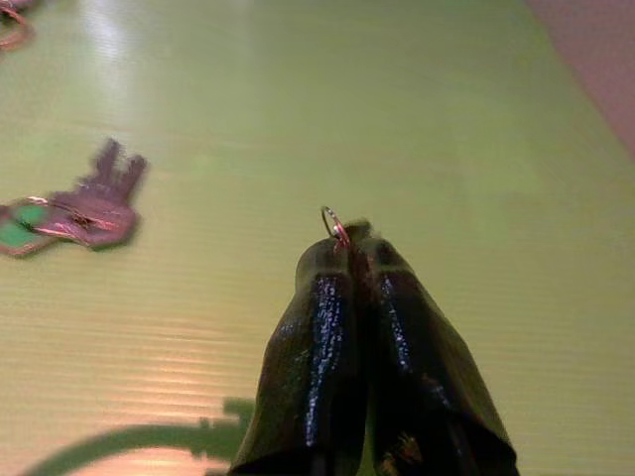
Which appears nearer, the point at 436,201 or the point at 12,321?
the point at 12,321

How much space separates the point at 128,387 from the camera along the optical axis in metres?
0.112

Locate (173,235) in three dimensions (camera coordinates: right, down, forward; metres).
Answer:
(-0.052, -0.001, 0.141)

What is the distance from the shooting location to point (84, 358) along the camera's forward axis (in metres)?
0.115

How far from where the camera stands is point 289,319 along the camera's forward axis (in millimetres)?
70

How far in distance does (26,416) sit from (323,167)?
0.127m

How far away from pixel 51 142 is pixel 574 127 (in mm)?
247

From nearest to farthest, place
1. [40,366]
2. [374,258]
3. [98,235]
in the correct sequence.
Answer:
[374,258], [40,366], [98,235]

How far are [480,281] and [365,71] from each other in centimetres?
13.0

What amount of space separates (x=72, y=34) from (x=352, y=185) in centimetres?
16.6

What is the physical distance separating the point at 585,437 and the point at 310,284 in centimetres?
10.2

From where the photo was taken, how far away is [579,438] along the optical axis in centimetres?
11.6

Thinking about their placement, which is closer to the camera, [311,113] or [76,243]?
[76,243]

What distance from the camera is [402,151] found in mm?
180

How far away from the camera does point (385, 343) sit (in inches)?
2.53

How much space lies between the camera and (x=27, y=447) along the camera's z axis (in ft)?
0.333

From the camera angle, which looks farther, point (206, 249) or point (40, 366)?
point (206, 249)

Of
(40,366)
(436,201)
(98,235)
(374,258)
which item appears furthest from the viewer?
(436,201)

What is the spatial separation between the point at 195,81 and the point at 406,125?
0.339 ft

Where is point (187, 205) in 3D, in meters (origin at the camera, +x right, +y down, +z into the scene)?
(-0.050, -0.012, 0.149)

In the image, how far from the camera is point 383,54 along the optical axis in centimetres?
22.7

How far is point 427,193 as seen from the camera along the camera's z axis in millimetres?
166

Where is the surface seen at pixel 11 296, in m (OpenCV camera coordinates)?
(-0.095, 0.018, 0.122)
